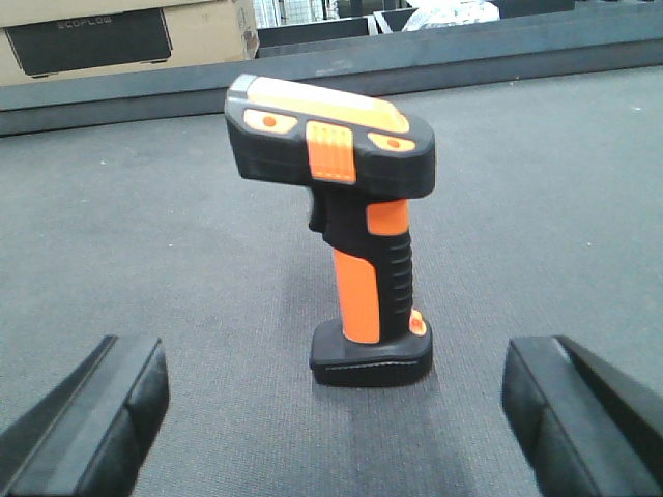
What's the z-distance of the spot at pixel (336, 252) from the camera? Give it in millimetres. The distance from the camera to the spot at pixel (336, 252) is 278 millimetres.
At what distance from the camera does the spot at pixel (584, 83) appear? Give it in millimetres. The distance between the lens and the spot at pixel (584, 83) is 770 millimetres.
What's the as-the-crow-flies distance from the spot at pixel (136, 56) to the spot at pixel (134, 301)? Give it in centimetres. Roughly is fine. The real-world distance between the spot at pixel (136, 56) and the spot at pixel (134, 301) is approximately 55 centimetres.
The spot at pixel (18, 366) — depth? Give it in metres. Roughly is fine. The camera sees the spot at pixel (18, 366) at a depth of 0.36 metres.
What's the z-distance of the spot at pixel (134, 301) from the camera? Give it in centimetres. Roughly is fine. In this image, the depth of the spot at pixel (134, 301) is roughly 41 centimetres.
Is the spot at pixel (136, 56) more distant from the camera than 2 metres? No
